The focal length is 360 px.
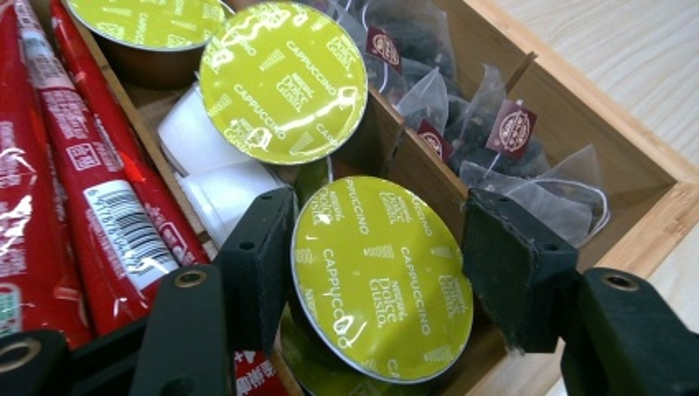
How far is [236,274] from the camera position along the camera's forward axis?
7.0 centimetres

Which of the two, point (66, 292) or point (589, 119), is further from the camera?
point (589, 119)

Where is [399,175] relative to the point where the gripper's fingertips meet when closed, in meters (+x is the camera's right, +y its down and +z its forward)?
(0.009, -0.016, 0.017)

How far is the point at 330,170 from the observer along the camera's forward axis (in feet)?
0.37

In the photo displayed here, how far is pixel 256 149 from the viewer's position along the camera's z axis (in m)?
0.11

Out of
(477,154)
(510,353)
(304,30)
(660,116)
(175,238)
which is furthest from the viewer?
(660,116)

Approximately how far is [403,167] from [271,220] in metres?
0.06

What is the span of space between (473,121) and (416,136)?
4.5 centimetres

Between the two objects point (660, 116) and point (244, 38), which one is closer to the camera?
point (244, 38)

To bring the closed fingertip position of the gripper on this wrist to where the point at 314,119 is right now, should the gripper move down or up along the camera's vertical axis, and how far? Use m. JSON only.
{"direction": "up", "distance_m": 0.032}

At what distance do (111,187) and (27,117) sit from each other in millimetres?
29

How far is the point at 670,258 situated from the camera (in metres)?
0.19

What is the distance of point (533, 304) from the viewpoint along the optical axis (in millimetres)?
72

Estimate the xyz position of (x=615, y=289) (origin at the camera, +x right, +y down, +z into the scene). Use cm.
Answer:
(4.7, 1.6, 6.2)

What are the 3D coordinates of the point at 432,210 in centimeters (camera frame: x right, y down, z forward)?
(2.5, 0.4, 10.7)

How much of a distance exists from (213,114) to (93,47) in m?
0.05

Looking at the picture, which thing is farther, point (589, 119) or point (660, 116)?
point (660, 116)

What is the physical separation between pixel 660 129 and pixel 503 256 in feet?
0.78

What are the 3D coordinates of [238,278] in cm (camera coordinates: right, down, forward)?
(-2.2, 1.6, 7.0)

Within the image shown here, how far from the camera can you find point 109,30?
0.12 m

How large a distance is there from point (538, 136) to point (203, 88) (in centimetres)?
13.2

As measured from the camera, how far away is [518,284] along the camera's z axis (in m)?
0.07

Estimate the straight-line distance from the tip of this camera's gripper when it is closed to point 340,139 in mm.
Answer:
29

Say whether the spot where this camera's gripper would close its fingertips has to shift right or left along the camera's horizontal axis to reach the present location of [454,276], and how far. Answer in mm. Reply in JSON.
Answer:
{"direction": "right", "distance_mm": 18}

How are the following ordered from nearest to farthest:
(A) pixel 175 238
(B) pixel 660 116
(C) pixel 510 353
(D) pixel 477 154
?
(C) pixel 510 353
(A) pixel 175 238
(D) pixel 477 154
(B) pixel 660 116

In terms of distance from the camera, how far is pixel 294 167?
126 mm

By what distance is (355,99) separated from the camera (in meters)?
0.12
